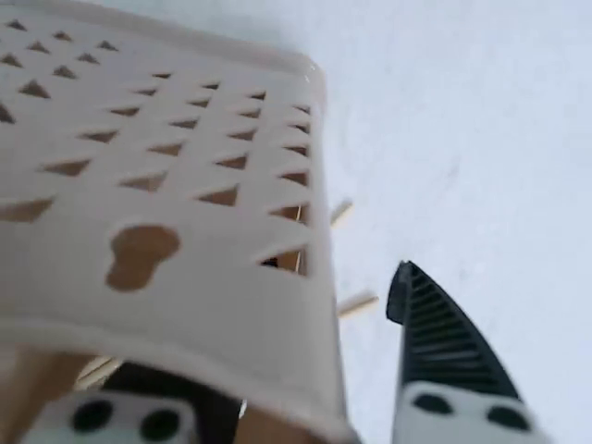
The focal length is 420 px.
Operator: i need the depth for point (356, 40)
Reply in plain English.
Robot: Around 0.220 m.
Operator: Point (385, 176): more than 0.51 m from the lens or not? Yes or no?
Robot: No.
Operator: Give me the range from the camera to point (473, 125). Reply in plain English.
Robot: Estimated at 0.235 m.
Operator: Looking at this photo, what's the depth of point (431, 61)? Reply in plain English.
Robot: That's 0.226 m.
Operator: Does point (450, 99) fall at a range of less than 0.3 m from the camera? Yes or no?
Robot: Yes.
